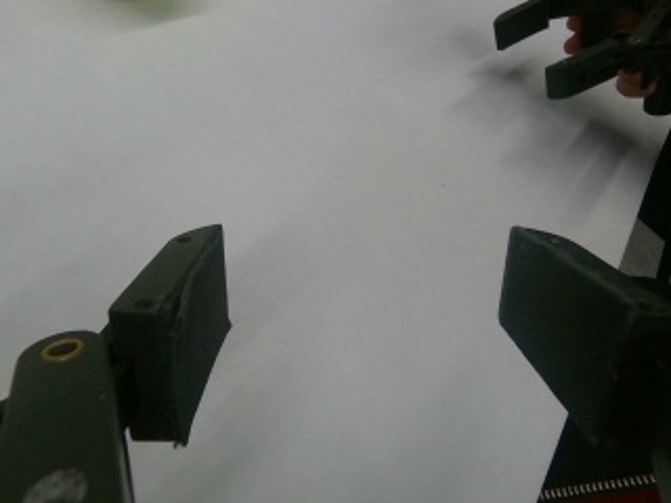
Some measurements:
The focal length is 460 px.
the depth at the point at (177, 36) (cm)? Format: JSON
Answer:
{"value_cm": 25.2}
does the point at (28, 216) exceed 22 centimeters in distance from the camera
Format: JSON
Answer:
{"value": false}
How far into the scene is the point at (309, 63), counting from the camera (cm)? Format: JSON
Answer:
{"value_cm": 28.3}
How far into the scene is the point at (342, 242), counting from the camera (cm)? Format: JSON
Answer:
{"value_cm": 21.7}
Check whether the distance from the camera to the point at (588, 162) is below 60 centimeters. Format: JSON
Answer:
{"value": true}
